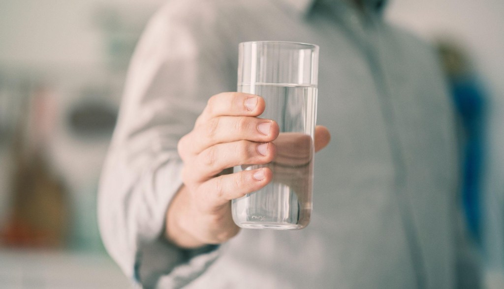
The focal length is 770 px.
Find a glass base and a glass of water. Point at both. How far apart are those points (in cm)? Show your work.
Glass base: at (271, 226), depth ≈ 60.2 cm
Glass of water: at (294, 138), depth ≈ 60.4 cm
Gap in the image plane ≈ 7.1 cm
Depth gap = 60.4 − 60.2 = 0.2 cm
Total distance = √(gap in the image plane² + depth gap²) = √(7.1² + 0.2²) = 7.1 cm
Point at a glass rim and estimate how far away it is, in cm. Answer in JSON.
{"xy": [280, 42], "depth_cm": 60.0}
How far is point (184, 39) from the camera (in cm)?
87.0
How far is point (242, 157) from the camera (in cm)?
58.3
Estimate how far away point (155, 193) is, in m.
0.720
